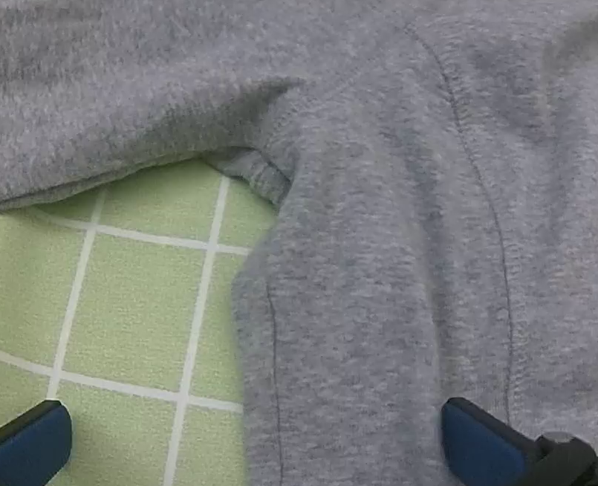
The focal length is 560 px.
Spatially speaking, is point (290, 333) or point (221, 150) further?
point (221, 150)

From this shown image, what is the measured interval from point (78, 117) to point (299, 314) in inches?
3.55

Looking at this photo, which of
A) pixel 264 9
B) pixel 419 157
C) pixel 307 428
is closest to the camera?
pixel 307 428

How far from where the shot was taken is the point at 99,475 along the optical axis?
0.13 metres

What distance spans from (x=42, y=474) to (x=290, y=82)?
0.451ft

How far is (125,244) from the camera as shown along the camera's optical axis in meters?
0.16

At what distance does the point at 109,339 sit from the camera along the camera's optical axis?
147mm

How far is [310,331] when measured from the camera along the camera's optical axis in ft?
0.47

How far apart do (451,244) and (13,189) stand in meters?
0.13

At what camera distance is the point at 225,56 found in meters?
0.18

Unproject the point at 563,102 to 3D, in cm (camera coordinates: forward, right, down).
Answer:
(19.0, 10.3, -5.5)

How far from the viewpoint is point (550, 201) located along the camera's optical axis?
0.567ft

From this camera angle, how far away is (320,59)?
18.6 centimetres

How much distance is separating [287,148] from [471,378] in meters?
0.09

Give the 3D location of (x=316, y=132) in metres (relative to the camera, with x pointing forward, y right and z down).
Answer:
(0.164, 0.006, -0.033)

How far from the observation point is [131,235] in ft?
0.53

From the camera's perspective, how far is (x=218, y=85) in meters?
0.17

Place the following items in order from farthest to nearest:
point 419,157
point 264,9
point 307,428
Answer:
point 264,9 > point 419,157 > point 307,428

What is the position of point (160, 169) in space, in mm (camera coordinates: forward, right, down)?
(172, -45, -24)

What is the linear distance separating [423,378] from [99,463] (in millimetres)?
90

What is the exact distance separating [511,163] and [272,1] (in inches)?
4.28

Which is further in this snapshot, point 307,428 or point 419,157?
point 419,157
